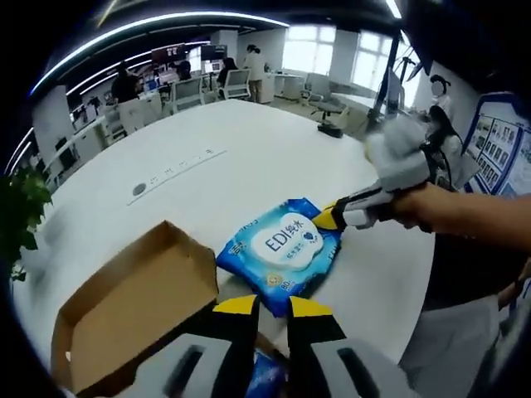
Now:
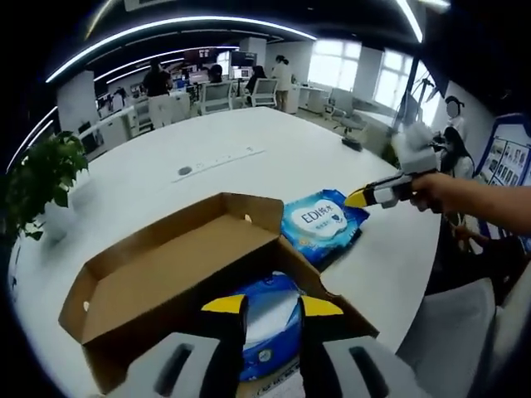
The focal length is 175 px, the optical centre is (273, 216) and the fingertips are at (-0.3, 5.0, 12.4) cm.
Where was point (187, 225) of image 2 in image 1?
[136, 263]
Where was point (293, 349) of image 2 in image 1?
out of view
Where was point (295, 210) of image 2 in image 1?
[256, 234]
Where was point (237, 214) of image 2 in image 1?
[184, 248]
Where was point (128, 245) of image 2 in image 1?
[88, 290]
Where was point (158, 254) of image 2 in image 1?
[117, 298]
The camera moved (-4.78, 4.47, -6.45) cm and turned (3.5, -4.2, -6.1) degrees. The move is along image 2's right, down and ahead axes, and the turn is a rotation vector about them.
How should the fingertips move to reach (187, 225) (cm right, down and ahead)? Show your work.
In image 1: (136, 263)
Lens distortion: too large to triangulate
Depth ≈ 26.7 cm
Right of the camera ≈ -14.5 cm
Down from the camera ≈ 1.6 cm
Offset = (right, down, depth) - fingertips = (-14.5, 1.6, 26.7) - (-0.3, 5.0, 12.4) = (-14.2, -3.4, 14.3) cm
Would the fingertips close on that exact spot? no
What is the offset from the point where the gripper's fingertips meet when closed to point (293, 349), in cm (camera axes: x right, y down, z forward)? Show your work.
In image 1: out of view, so can't triangulate
Depth ≈ 14.5 cm
Right of the camera ≈ 2.1 cm
Down from the camera ≈ 14.0 cm
Offset = (right, down, depth) - fingertips = (2.1, 14.0, 14.5) - (-0.3, 5.0, 12.4) = (2.4, 9.0, 2.1) cm
Would the fingertips close on that exact spot? no
